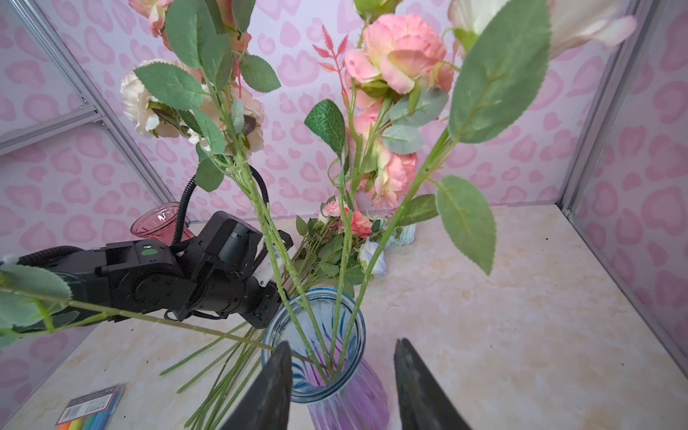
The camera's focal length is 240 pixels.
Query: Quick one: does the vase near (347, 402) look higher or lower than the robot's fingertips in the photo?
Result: Lower.
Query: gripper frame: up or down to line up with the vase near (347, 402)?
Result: Down.
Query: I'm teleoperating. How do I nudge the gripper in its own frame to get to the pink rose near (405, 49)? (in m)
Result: Right: 0.038 m; up: 0.105 m; forward: 0.102 m.
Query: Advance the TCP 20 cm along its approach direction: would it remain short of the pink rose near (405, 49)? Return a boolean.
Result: False
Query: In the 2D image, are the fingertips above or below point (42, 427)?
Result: Above.
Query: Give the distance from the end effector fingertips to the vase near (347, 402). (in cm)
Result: 20.5 cm.
